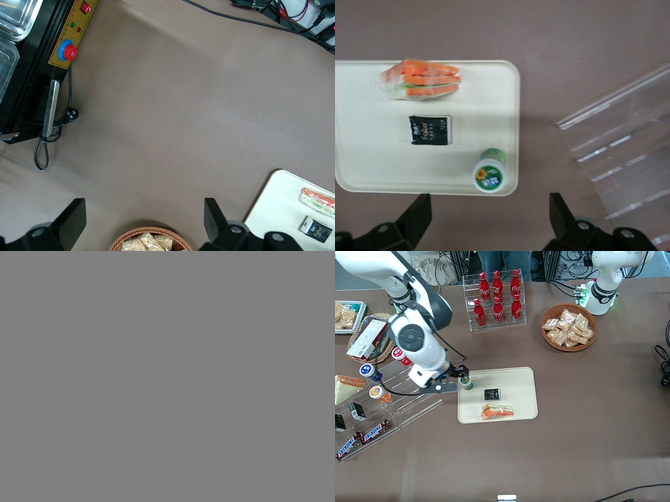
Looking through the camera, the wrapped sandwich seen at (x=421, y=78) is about 299 millimeters away.
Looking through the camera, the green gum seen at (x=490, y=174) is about 325 millimeters away.
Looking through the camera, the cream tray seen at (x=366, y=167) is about 422 millimeters away.
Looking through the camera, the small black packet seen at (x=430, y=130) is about 369 millimeters away.
